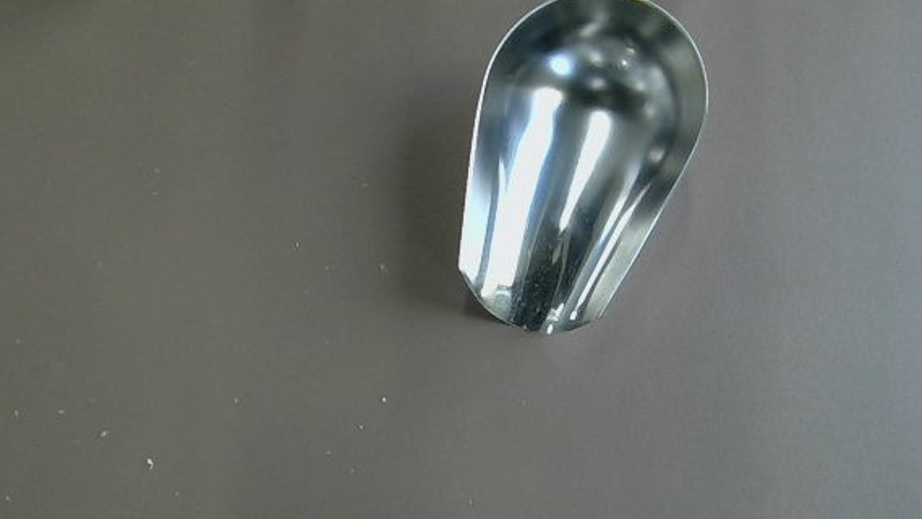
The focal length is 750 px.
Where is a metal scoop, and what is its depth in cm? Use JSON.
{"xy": [595, 93], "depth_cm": 34.2}
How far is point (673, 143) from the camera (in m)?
0.329
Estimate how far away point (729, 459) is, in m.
0.336
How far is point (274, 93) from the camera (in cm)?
37.7
